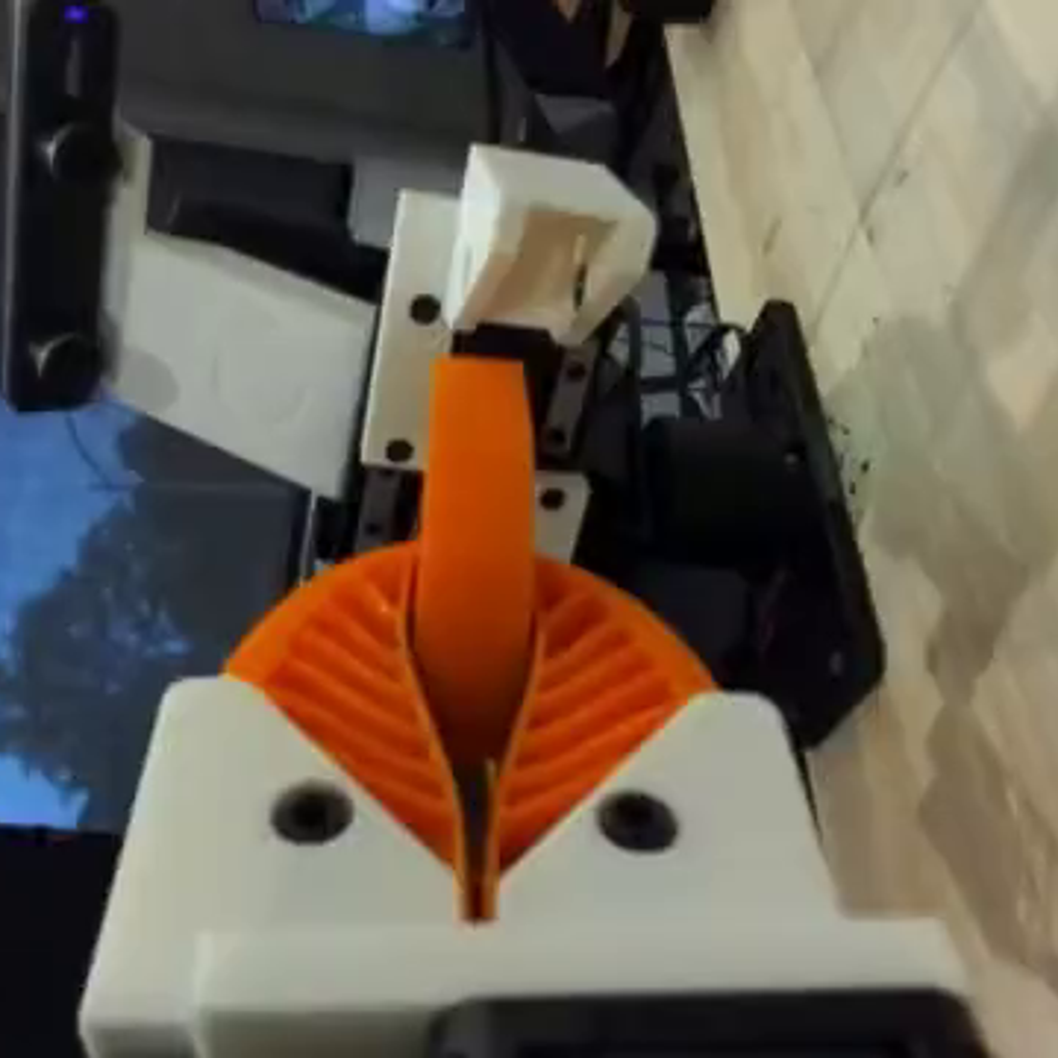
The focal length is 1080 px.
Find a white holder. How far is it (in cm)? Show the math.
Position in the image: (539, 239)
Opposite edges: (540, 329), (565, 160)
Size in pixels = sqrt((565 - 540)^2 + (329 - 160)^2) = 171 px
True size ≈ 3.9 cm
Depth = focal length * true size / size in pixels = 1080 * 3.9 / 171 = 24.6 cm
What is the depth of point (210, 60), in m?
2.792
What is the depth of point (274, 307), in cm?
31.9
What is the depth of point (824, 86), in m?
0.500
